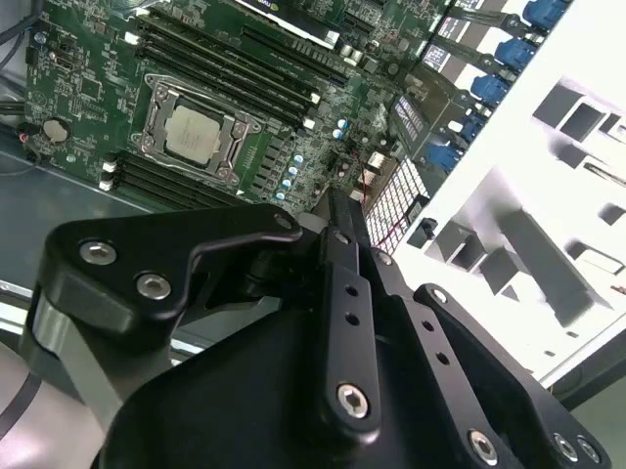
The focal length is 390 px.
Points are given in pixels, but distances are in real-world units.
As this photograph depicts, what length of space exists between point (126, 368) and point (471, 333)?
86 millimetres

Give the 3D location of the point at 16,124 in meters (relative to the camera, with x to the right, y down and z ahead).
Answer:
(-0.270, -0.098, 0.350)

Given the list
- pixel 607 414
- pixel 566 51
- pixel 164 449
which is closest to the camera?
pixel 164 449

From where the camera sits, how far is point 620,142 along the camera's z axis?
0.34 metres

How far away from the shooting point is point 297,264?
0.12 m

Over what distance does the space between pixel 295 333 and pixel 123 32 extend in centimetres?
31.5

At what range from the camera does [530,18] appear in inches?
7.25

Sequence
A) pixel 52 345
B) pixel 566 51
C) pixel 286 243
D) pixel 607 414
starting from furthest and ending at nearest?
pixel 607 414, pixel 566 51, pixel 286 243, pixel 52 345

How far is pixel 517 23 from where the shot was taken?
19.0 cm

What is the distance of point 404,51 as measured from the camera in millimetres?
302

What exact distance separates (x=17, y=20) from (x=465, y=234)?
1.404ft

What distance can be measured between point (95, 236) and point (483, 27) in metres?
0.32

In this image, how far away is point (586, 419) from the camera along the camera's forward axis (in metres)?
1.80

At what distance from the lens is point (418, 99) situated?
255mm

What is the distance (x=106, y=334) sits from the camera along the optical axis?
0.07 m

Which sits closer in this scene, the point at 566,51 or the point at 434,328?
the point at 434,328

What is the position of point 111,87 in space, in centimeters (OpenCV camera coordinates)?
(-16.9, -12.2, 32.4)

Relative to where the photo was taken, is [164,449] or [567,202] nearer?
[164,449]

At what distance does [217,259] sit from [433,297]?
0.216 feet

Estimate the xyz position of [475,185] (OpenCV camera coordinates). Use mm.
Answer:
(83, -24, 196)

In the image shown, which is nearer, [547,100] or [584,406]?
[547,100]

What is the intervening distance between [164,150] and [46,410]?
0.957ft

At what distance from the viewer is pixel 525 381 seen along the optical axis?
95 mm
